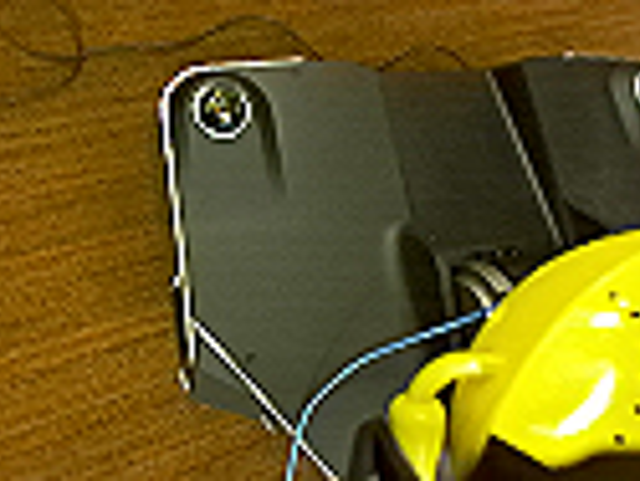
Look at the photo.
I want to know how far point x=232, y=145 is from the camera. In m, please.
About 0.441m.
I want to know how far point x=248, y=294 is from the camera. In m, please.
About 0.408m.
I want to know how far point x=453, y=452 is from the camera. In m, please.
About 0.131m.
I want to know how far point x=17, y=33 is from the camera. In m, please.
About 0.696m.
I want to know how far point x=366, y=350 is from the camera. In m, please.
About 0.411m.
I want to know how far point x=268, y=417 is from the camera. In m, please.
About 0.393m.
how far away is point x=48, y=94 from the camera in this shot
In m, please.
About 0.694m.
